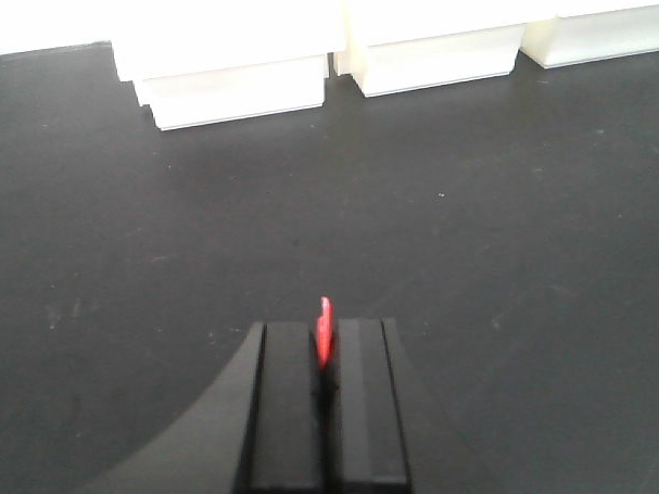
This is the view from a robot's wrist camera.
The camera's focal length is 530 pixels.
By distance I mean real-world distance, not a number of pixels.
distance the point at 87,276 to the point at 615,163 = 33.1 centimetres
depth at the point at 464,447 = 7.8 centimetres
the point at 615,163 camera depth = 35.2 centimetres
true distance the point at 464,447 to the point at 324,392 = 2.8 centimetres
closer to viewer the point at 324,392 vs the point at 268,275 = the point at 324,392
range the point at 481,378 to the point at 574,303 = 6.8 centimetres
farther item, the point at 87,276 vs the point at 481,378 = the point at 87,276
